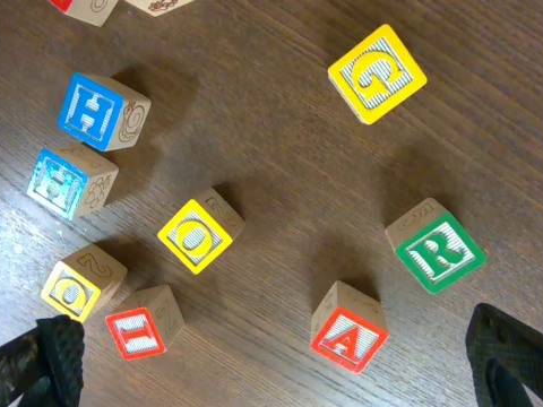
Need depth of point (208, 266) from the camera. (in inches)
around 8.9in

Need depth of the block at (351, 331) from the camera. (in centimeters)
around 18.7cm

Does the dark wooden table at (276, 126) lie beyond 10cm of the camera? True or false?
true

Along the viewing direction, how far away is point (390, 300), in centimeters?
around 21.2cm

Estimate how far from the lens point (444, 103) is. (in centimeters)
around 18.4cm

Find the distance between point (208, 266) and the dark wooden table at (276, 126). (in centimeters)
around 9.4cm

